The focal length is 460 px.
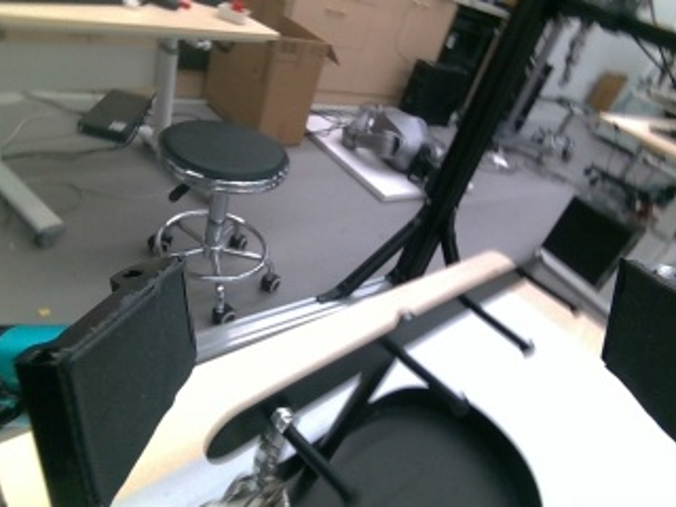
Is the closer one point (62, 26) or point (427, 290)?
point (427, 290)

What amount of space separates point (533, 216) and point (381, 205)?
3.374 feet

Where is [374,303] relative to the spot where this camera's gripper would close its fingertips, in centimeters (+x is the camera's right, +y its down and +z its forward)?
(3.1, 5.2, 43.4)

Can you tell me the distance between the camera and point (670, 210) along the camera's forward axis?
1.668m

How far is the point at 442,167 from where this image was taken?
1389 mm

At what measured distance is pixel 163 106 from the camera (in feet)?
5.689

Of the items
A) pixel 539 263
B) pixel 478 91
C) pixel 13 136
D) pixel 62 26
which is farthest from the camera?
pixel 539 263

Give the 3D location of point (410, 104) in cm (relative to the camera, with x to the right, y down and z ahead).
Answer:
(51.4, -104.7, 320.3)

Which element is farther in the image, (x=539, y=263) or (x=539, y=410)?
(x=539, y=263)

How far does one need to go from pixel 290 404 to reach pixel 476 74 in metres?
3.534

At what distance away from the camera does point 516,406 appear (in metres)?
0.455

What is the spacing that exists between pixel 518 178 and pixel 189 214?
237.3 cm

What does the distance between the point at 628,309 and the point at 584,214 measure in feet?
7.073

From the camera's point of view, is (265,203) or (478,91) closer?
(478,91)

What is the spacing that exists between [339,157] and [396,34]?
1140 mm

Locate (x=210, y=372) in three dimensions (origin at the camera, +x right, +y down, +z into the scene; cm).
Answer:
(-11.2, 10.4, 40.5)

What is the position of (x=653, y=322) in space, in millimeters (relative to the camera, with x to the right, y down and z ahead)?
(58, 13, 82)

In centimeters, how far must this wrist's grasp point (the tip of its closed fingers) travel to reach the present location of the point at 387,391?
29.1

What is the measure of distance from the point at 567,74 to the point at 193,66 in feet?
9.912

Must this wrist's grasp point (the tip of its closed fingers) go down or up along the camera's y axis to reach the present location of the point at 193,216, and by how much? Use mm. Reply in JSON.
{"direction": "up", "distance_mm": 124}

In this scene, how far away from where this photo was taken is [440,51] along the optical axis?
129.94 inches

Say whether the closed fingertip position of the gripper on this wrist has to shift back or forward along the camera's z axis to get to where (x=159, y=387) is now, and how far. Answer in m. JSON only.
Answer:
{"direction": "back", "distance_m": 0.032}

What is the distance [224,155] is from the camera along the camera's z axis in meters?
1.123

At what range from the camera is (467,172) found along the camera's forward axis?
1365mm

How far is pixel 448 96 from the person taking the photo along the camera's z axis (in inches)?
127.84

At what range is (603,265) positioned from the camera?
1955 mm

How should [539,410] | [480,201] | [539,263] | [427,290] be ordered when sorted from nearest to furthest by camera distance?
1. [539,410]
2. [427,290]
3. [539,263]
4. [480,201]
